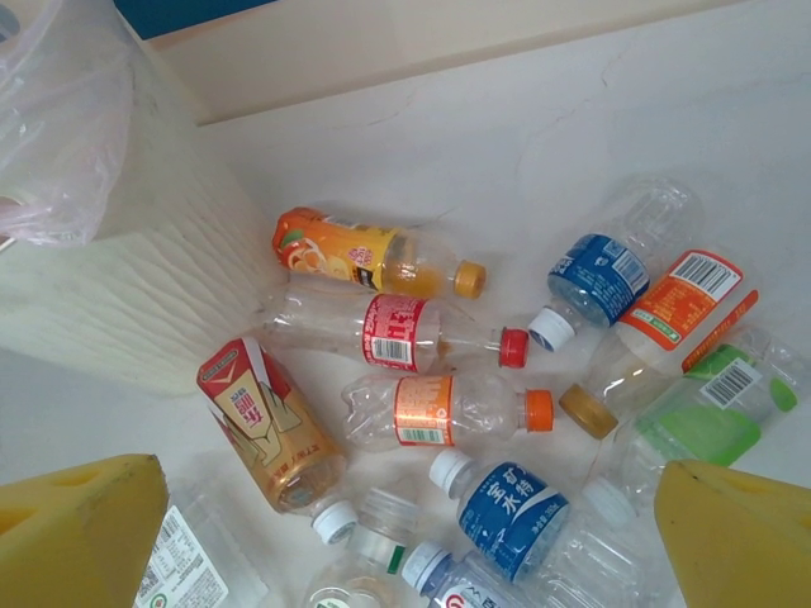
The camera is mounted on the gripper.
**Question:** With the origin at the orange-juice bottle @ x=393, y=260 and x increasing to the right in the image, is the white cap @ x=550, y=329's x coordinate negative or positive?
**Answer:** positive

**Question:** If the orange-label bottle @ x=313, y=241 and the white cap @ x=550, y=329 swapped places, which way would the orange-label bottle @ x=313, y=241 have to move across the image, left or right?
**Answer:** right

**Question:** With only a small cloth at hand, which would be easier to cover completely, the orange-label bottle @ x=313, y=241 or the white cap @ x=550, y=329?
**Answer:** the white cap

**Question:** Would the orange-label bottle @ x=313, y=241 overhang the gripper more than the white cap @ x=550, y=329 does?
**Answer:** yes

